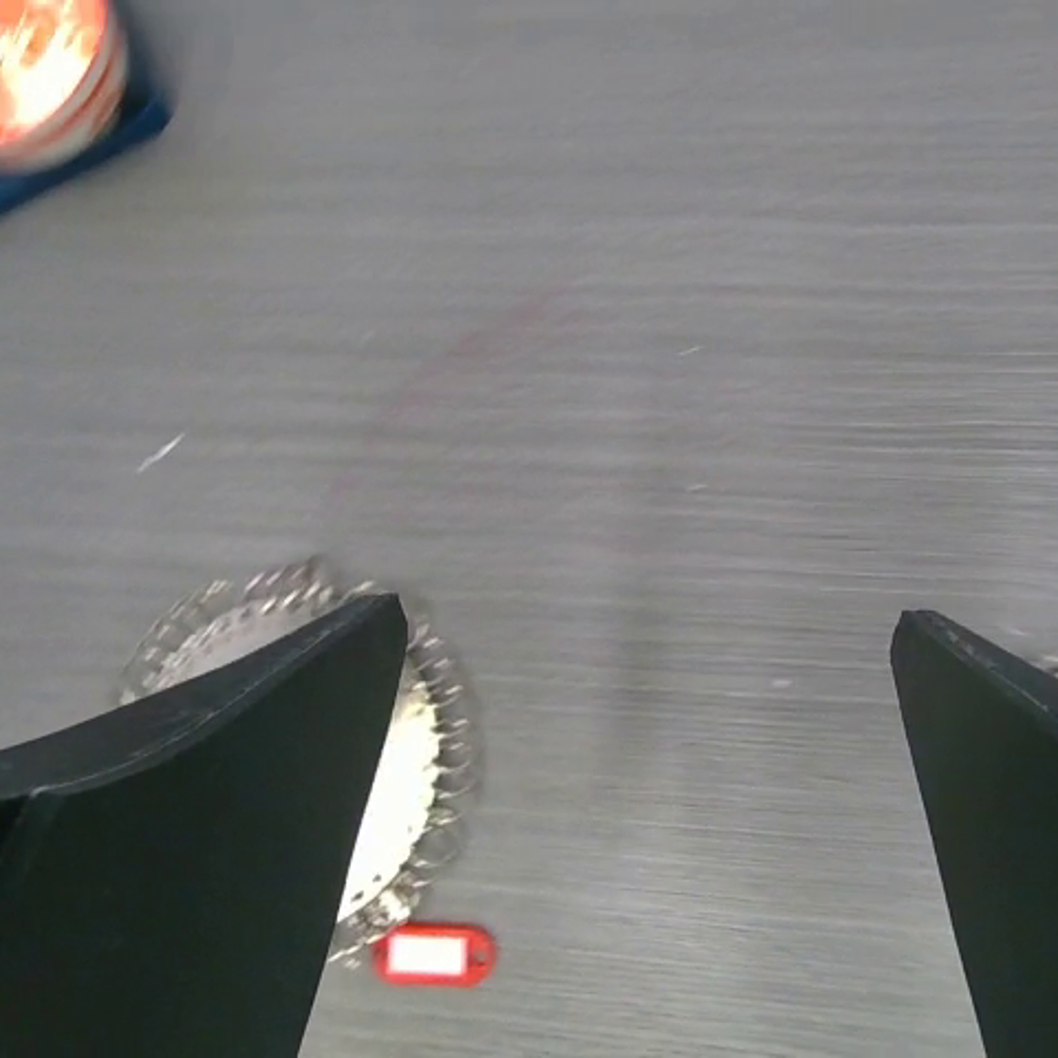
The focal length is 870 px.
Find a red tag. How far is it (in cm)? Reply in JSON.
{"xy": [426, 953], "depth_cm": 33.8}
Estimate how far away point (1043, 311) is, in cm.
37.6
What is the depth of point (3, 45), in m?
0.43
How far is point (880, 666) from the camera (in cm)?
34.8
